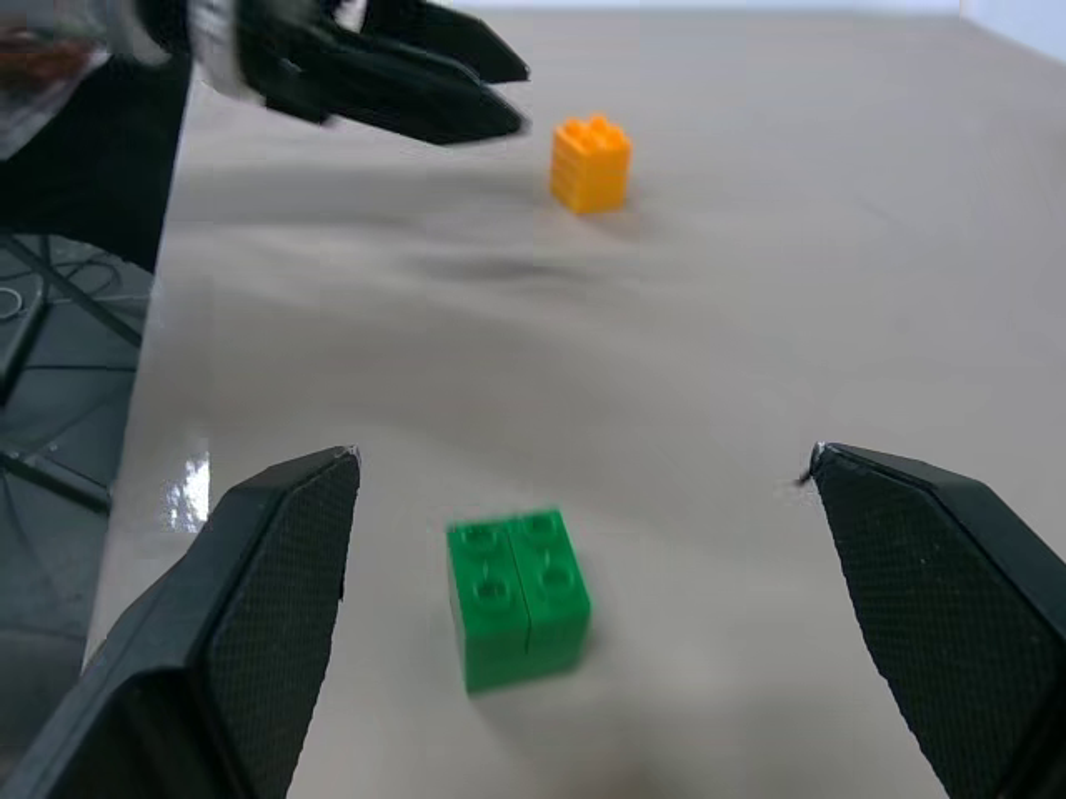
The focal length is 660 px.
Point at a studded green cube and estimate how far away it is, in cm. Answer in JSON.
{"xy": [520, 598], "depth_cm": 15.7}
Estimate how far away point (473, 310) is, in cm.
28.6
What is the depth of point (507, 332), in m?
0.276
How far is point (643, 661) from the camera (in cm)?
17.8
